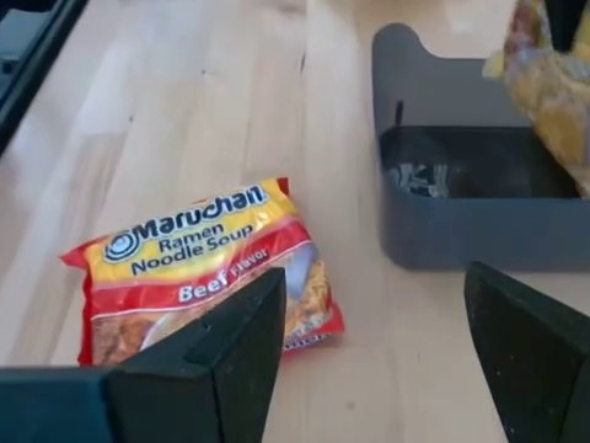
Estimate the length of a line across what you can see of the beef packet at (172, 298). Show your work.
Real span: about 12.4 cm
Endpoints: (82, 327), (317, 252)
Span in pixels = sqrt((317 - 82)^2 + (327 - 252)^2) = 247 px
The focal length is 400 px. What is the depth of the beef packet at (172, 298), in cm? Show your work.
Depth = focal length * real span / span in pixels = 400 * 12.4 / 247 = 20.1 cm
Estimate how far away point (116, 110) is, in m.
0.325
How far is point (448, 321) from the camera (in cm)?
22.3
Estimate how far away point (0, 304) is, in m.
0.233
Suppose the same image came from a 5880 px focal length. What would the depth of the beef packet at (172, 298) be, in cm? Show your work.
Depth = focal length * real span / span in pixels = 5880 * 12.4 / 247 = 295.2 cm
